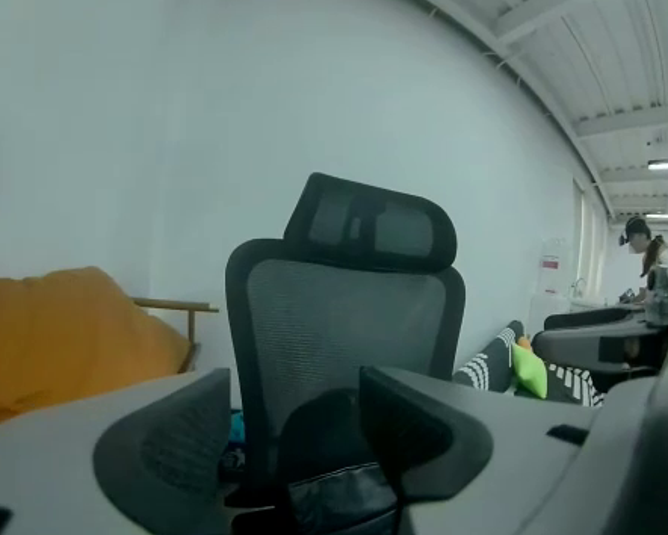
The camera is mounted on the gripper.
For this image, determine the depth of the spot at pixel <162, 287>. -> Its depth is about 26.2 in.
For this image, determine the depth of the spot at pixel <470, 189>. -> Its depth is about 50.1 in.
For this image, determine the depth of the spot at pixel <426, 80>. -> Its depth is about 42.8 in.
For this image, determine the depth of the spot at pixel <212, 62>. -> Its depth is about 25.0 in.
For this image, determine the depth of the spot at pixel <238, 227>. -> Its depth is about 30.3 in.
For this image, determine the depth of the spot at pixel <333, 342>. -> Its depth is about 16.7 in.
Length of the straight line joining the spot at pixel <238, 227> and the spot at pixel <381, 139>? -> Just about 30.2 in.
